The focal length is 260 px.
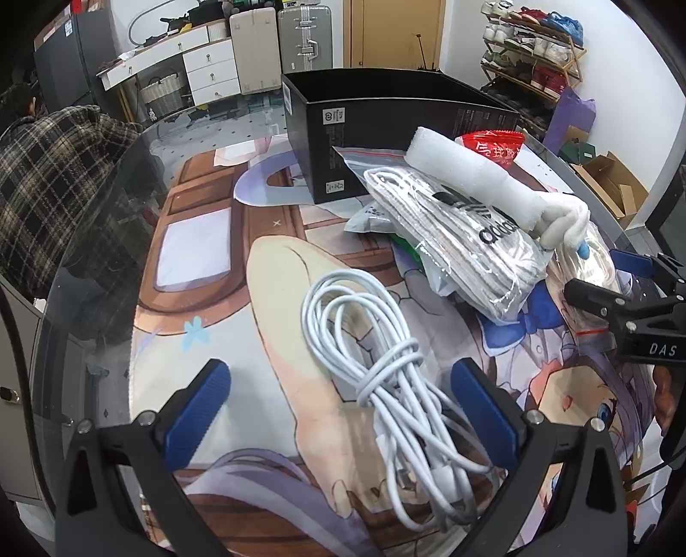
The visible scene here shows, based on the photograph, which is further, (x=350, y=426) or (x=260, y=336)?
(x=260, y=336)

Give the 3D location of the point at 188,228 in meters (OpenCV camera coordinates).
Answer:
(-0.113, -0.042, 0.168)

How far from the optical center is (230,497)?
0.261ft

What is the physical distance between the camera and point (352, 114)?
0.419 ft

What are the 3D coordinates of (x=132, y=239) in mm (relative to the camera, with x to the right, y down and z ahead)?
(-177, -39, 169)

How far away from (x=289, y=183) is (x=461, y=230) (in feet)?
0.46

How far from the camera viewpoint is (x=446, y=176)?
121mm

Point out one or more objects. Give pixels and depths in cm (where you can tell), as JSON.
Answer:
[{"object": "open black box", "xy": [386, 124], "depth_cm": 13.8}, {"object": "white foam roll", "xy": [467, 175], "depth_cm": 11.9}, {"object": "coiled white cable", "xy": [399, 386]}, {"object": "plaid shirt", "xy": [56, 180]}]

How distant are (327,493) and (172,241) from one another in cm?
18.3

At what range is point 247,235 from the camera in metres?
0.16

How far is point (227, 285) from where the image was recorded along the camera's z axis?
0.14 meters

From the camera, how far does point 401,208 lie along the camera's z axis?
0.387ft

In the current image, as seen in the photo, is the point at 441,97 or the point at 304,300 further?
the point at 441,97

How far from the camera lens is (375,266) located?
5.81 inches

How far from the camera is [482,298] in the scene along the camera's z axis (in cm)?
9.6

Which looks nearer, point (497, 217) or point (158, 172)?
point (497, 217)

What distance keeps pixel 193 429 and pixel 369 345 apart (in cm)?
8.5

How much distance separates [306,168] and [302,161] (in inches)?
0.61
